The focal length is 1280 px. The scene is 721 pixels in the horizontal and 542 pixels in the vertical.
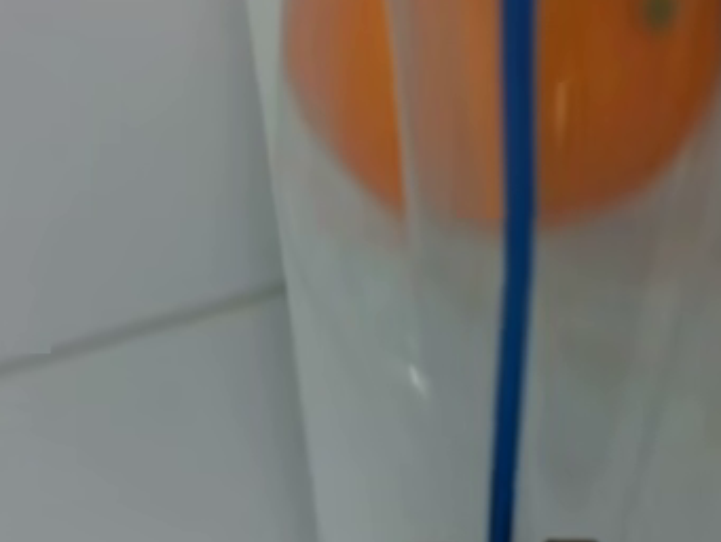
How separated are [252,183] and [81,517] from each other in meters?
0.134

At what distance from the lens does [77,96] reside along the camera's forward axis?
0.407m

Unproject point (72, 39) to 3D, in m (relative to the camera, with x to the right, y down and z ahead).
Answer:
(-0.086, -0.069, 0.400)

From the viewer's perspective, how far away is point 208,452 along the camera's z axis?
474mm

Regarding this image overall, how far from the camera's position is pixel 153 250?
0.436 m

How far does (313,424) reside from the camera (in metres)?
0.477

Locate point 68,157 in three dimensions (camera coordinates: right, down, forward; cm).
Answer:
(-9.0, -3.5, 41.4)

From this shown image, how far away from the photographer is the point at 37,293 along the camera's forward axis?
16.81 inches

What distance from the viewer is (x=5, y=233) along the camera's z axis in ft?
1.363

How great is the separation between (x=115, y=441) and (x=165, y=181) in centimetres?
9.6

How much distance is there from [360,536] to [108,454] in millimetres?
95

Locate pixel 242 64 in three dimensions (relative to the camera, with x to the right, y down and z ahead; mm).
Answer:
(-38, -67, 425)

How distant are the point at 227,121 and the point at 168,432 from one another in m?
0.115

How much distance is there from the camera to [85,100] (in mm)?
409

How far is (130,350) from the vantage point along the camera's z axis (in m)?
0.447

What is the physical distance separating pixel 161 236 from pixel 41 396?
0.222 ft

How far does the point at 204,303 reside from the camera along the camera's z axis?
17.69 inches

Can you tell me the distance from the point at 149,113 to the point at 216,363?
94 millimetres
